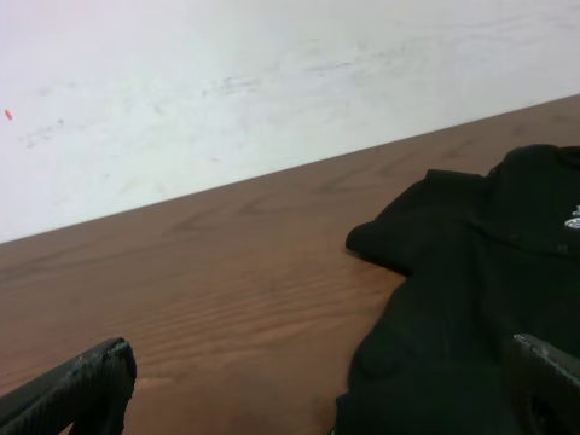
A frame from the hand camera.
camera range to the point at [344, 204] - 0.498 meters
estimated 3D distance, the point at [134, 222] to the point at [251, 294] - 0.259 meters
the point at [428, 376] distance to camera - 0.266 meters
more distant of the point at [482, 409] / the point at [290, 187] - The point at [290, 187]
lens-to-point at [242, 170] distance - 0.608 meters
